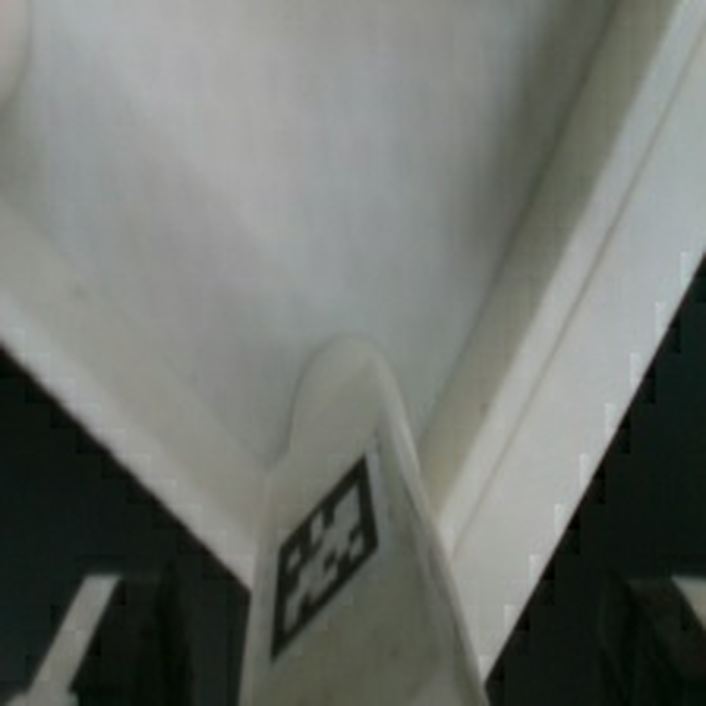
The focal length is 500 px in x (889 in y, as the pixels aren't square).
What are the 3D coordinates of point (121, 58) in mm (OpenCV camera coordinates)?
(-58, -40, 124)

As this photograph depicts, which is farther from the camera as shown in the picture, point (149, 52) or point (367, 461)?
point (149, 52)

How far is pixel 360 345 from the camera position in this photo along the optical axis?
5.43 inches

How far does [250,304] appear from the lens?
0.14 meters

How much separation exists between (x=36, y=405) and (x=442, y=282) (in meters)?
0.12

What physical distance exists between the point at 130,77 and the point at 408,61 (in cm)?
7.0

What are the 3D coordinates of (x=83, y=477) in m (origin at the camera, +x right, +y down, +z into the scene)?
(-0.079, 0.021, 0.144)

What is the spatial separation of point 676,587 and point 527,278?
0.06 m

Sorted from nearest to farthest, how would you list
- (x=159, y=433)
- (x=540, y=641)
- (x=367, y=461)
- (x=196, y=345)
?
(x=367, y=461)
(x=159, y=433)
(x=196, y=345)
(x=540, y=641)

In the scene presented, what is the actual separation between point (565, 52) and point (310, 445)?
8.9 cm

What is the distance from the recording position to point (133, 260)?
13.2 cm

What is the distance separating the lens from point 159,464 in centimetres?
11.4

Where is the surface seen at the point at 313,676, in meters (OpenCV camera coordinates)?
(-0.006, 0.024, 0.065)

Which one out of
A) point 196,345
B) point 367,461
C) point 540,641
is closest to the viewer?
point 367,461

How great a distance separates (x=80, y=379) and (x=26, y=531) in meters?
0.06

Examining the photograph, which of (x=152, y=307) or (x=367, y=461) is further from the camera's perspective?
(x=152, y=307)

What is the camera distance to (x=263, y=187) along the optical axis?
0.432 feet

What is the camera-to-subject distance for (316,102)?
129 millimetres

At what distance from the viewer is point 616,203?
113 mm

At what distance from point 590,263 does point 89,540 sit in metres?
0.14

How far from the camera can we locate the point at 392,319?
14.0 cm

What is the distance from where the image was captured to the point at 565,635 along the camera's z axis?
0.17 metres
